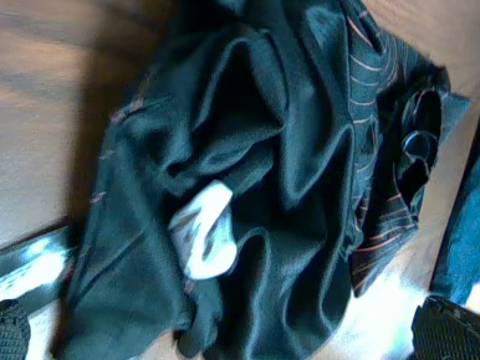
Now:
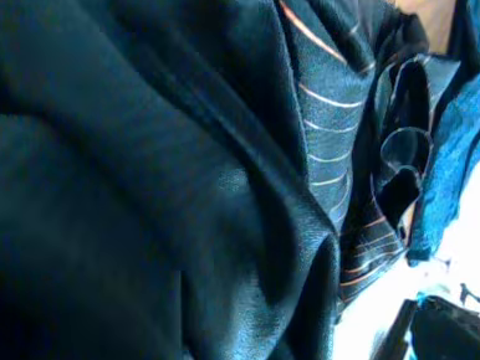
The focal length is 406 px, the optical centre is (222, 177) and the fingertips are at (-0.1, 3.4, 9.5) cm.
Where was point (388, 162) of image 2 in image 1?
[407, 152]
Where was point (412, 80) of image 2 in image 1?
[430, 103]
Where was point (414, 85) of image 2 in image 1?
[431, 109]
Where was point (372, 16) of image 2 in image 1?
[407, 61]
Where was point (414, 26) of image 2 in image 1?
[442, 75]
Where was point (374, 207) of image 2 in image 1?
[394, 186]
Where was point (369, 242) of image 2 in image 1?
[388, 214]
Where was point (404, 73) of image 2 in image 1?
[424, 98]
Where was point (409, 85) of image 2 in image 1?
[429, 108]
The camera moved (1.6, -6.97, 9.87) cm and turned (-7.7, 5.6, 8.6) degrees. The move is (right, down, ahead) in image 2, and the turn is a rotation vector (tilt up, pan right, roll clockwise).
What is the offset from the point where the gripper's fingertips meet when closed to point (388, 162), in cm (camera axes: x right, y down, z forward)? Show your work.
In image 1: (407, 152)
Lens distortion: small
With the camera's turn undone = (407, 152) rotated by (7.7, -5.6, -8.6) degrees = (355, 74)
Disparity in y = 74 - 162 = -88 px
Pixels from centre = 74 - 177 = -103 px
Depth = (focal length * move down - pixels from centre * move ahead) / disparity = (406 * (-6.97) - (-103) * 9.87) / (-88) = (-2829.82 - (-1016.61)) / (-88) = -1813.21 / (-88) = 20.6 cm
Right of the camera = (x - centre x) * depth / focal length = (388 - 222) * 20.6 / 406 = 8.4 cm
Down from the camera = (y - centre y) * depth / focal length = (162 - 177) * 20.6 / 406 = -0.8 cm
From the fingertips = (right, down, depth) - fingertips = (8.4, -0.8, 20.6) - (-0.1, 3.4, 9.5) = (8.5, -4.2, 11.1) cm
Between the fingers? no
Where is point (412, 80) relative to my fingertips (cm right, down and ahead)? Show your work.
In image 1: (430, 103)
Lens distortion: small
With the camera's turn undone = (430, 103) rotated by (7.7, -5.6, -8.6) degrees = (372, 22)
Disparity in y = 22 - 80 = -58 px
Pixels from centre = 22 - 177 = -155 px
Depth = (focal length * move down - pixels from centre * move ahead) / disparity = (406 * (-6.97) - (-155) * 9.87) / (-58) = (-2829.82 - (-1529.85)) / (-58) = -1299.97 / (-58) = 22.4 cm
Right of the camera = (x - centre x) * depth / focal length = (412 - 222) * 22.4 / 406 = 10.5 cm
Down from the camera = (y - centre y) * depth / focal length = (80 - 177) * 22.4 / 406 = -5.4 cm
From the fingertips = (right, down, depth) - fingertips = (10.5, -5.4, 22.4) - (-0.1, 3.4, 9.5) = (10.6, -8.8, 12.9) cm
Between the fingers? no
